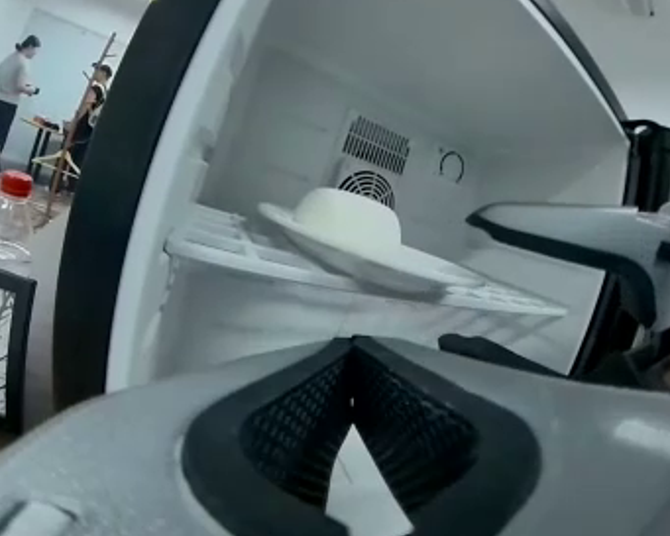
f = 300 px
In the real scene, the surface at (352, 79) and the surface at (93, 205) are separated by 28.6 centimeters, point to point.
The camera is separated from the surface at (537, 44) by 13.9 centimeters.
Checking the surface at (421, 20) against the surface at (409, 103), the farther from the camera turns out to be the surface at (409, 103).
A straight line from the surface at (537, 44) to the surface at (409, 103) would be 16.9 centimeters long.
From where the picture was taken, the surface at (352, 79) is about 27.5 centimeters away.
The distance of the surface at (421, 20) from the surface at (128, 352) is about 25.0 centimeters.
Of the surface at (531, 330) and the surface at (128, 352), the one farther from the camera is the surface at (531, 330).
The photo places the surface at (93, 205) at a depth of 7.9 centimeters.
